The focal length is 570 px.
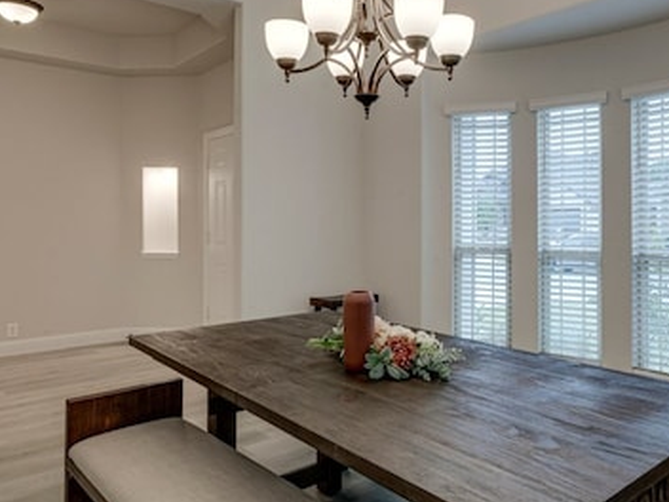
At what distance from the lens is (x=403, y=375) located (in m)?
1.96

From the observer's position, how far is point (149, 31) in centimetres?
561

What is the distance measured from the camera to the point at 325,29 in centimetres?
196

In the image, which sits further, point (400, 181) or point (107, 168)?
point (107, 168)

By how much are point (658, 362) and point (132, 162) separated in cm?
523

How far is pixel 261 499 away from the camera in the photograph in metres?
1.77

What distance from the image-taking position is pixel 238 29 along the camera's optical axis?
405 centimetres

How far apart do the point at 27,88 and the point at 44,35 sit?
0.58 meters

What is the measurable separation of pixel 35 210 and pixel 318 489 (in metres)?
4.35

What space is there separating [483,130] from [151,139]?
3646mm

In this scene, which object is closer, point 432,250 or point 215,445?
point 215,445

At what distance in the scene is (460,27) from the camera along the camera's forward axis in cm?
217

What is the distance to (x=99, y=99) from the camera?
19.8 ft

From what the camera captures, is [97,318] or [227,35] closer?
[227,35]

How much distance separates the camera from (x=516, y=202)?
4053 mm

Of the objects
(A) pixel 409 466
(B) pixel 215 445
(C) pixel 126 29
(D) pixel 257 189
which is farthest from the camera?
(C) pixel 126 29

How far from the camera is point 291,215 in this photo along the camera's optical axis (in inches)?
169

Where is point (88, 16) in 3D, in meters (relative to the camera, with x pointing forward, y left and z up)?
(5.19, 2.19, 2.12)

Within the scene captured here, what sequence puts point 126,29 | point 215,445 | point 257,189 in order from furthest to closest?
point 126,29 → point 257,189 → point 215,445

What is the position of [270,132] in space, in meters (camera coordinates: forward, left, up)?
(4.15, 0.45, 0.87)

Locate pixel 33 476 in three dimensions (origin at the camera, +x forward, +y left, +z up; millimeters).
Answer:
(3189, 1499, -1118)

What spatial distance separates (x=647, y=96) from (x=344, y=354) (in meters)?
2.66

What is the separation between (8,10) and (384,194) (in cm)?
312
